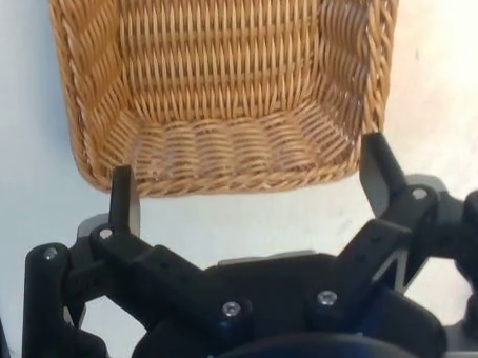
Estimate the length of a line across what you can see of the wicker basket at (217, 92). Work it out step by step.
Actual span ≈ 18.9 cm
Edge pixels: (65, 93), (386, 93)
Span in pixels = 386 - 65 = 321 px
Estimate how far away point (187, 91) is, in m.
0.430
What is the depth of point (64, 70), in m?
0.372
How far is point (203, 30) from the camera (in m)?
0.403
